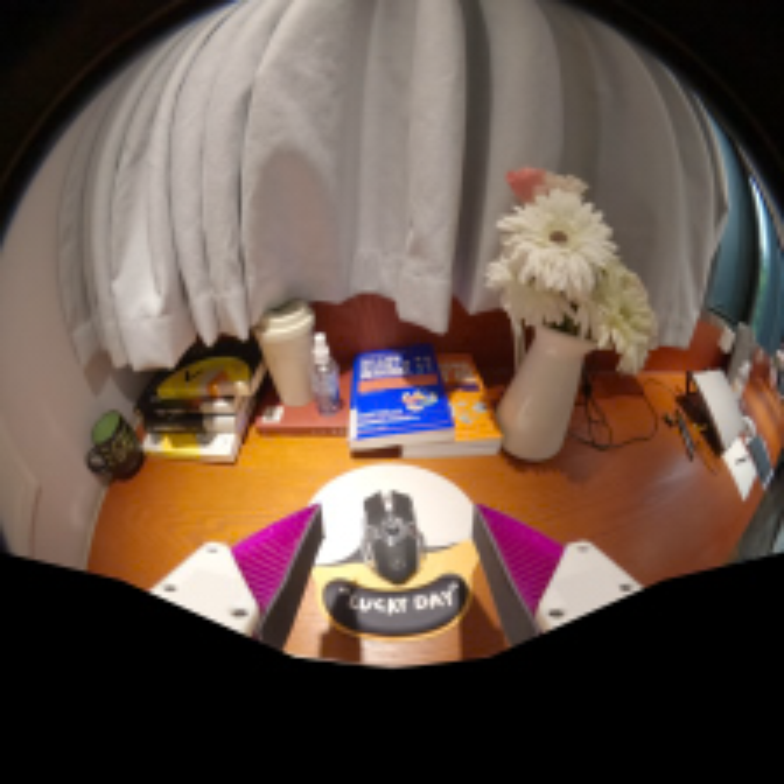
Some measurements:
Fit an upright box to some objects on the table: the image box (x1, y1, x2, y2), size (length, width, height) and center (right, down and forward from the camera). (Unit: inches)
- mouse pad: [312, 466, 480, 640], [9.3, 7.9, 1.7], [0.2, 6.8, 12.9] in

